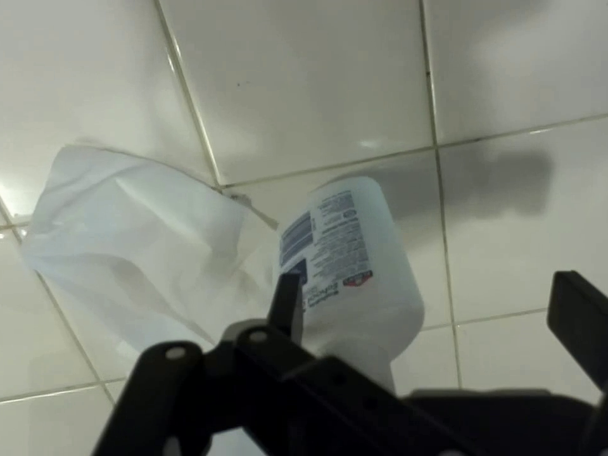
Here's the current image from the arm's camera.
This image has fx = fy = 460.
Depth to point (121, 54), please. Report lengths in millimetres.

221

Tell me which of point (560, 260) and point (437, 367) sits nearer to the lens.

point (560, 260)

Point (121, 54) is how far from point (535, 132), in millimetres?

202

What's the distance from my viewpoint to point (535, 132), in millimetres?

225

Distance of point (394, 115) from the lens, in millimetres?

226

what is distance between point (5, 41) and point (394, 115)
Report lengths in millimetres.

181

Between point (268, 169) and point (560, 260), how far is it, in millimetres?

174

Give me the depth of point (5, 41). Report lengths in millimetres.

221

